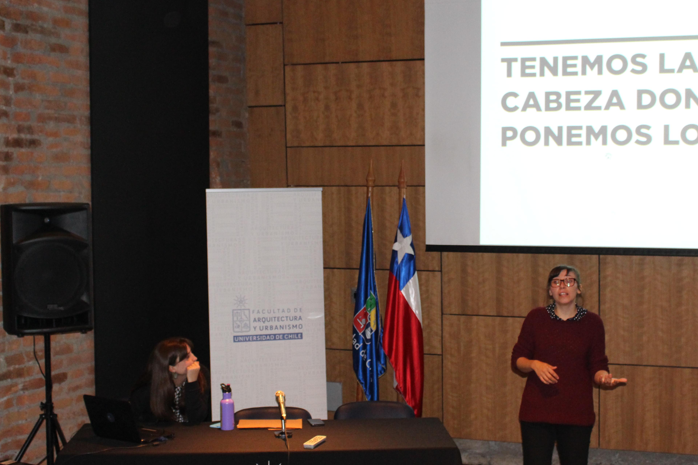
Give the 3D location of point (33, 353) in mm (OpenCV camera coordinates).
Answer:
(-1731, 664, 4649)

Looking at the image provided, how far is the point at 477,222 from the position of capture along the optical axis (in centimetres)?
552

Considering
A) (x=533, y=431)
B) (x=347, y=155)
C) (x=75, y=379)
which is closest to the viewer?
(x=533, y=431)

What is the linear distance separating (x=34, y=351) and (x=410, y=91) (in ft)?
9.59

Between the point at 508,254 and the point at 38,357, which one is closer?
the point at 38,357

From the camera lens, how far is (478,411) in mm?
5694

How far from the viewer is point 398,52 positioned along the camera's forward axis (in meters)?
5.77

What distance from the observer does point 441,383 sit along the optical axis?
19.0ft

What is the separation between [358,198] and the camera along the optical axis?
594 centimetres

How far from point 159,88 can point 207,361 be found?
2010 millimetres

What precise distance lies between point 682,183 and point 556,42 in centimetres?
119

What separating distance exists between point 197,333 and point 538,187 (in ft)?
8.50

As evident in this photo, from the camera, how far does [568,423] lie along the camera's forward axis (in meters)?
3.95

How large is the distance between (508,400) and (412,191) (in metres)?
1.59

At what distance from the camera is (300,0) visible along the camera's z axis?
6.02 meters

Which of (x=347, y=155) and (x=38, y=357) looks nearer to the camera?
(x=38, y=357)

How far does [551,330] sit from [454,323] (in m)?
1.73

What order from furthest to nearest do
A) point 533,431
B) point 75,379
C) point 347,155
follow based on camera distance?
point 347,155 > point 75,379 > point 533,431

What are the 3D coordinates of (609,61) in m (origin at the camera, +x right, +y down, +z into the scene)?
(1.64, -1.07, 5.13)

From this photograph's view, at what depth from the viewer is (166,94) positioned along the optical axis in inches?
219

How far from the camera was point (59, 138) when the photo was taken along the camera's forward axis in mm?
4825

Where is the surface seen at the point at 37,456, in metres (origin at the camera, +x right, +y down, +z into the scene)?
(-1.76, 1.27, 4.76)
